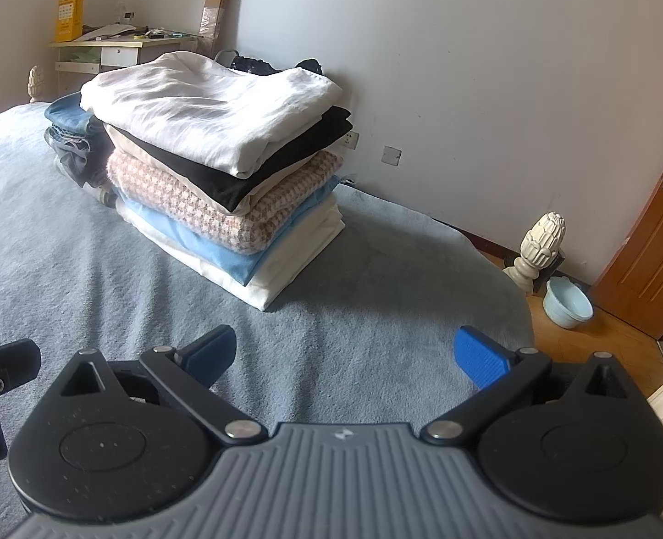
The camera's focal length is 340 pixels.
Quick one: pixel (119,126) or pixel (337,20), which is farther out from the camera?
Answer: pixel (337,20)
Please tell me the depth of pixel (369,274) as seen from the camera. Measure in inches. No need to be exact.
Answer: 21 inches
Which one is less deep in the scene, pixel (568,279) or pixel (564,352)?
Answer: pixel (564,352)
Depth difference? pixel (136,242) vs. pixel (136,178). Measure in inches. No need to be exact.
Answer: 3 inches
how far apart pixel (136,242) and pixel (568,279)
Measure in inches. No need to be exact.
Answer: 78 inches
